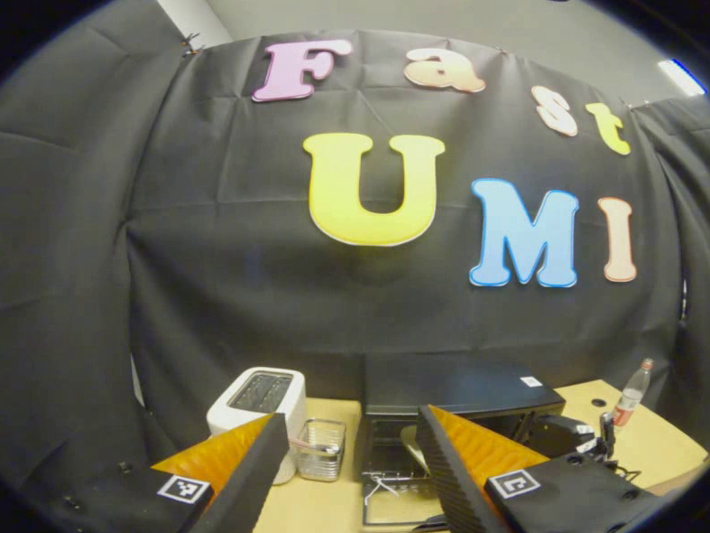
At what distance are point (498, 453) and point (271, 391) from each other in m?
0.455

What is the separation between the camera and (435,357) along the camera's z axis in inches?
22.40

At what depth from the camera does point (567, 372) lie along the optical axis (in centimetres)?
69.3

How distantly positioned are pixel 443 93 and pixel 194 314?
1.009m

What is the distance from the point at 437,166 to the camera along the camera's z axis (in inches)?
27.27

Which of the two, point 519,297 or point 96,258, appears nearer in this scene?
point 96,258

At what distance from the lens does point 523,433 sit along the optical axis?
0.359 m

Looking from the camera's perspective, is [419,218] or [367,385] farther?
[419,218]

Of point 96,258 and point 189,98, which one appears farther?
point 189,98

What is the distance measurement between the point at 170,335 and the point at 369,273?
587 mm

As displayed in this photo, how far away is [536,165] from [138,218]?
1181mm

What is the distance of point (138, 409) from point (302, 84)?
3.858 feet

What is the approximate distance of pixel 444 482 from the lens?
76 millimetres

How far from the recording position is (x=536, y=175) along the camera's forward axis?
27.69 inches

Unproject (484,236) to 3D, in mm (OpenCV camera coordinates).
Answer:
(334, -93, 694)

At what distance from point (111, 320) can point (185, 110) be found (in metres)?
0.722

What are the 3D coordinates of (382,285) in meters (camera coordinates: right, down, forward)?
(0.067, 0.052, 0.688)

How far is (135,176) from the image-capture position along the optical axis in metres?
0.637

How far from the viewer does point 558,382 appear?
2.274 ft

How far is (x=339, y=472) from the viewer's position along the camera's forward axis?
0.401 m

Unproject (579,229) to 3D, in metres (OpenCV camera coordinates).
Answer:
(0.704, -0.150, 0.697)
